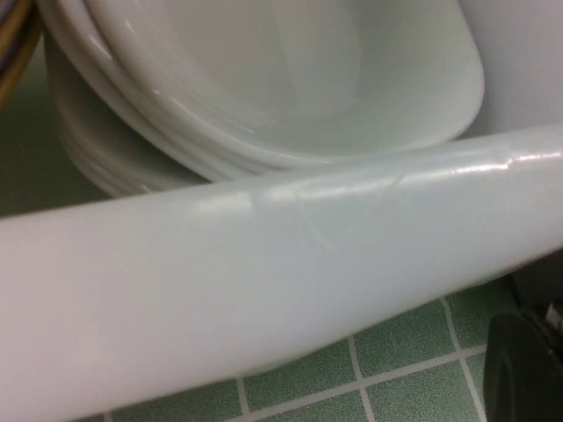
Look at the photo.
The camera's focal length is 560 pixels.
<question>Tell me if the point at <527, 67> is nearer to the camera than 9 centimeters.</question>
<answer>no</answer>
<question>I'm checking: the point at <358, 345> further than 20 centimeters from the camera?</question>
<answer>yes</answer>
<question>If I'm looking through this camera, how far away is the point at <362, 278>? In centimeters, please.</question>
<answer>Close to 9.6 centimeters.</answer>
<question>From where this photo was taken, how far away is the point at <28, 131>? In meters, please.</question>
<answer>Looks like 0.243 meters.</answer>
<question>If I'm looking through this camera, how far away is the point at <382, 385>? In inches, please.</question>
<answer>The depth is 9.2 inches.</answer>
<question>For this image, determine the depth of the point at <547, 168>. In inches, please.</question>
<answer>It's about 4.4 inches away.</answer>
